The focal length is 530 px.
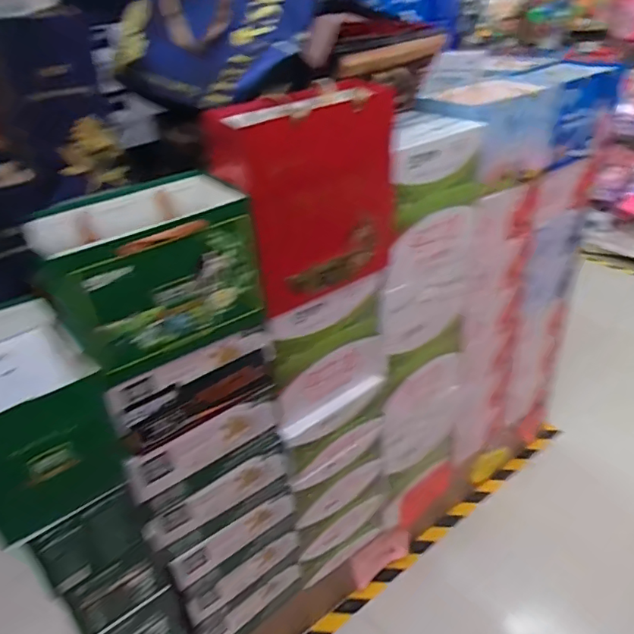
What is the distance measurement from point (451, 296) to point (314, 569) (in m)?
0.75

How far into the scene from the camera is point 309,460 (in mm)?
1116

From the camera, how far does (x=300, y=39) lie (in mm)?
933

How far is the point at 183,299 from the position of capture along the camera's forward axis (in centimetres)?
76.9

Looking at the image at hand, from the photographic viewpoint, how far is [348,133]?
821 mm

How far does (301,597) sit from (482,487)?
0.72m

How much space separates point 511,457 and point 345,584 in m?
0.72

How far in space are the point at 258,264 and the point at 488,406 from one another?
1035 millimetres

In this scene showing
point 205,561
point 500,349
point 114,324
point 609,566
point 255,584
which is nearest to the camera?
point 114,324

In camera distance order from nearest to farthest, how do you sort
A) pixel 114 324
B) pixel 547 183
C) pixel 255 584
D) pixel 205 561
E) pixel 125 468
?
pixel 114 324
pixel 125 468
pixel 205 561
pixel 255 584
pixel 547 183

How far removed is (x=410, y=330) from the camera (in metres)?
1.16

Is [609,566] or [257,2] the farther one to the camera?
[609,566]

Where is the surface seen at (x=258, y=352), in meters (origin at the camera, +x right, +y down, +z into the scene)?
(-0.098, 0.060, 0.907)

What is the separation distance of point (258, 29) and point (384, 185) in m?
0.36

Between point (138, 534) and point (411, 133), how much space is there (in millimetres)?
865

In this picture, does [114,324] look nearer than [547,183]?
Yes

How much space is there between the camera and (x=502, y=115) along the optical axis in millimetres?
1087

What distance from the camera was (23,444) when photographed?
0.67 meters

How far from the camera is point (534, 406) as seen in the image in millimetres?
1797

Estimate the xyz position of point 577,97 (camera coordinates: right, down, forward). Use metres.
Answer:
(0.598, -0.504, 1.226)

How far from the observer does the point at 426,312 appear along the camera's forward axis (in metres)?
1.17

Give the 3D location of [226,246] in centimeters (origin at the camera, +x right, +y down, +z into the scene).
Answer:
(-13.3, -10.4, 78.3)

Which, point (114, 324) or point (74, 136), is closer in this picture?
point (114, 324)
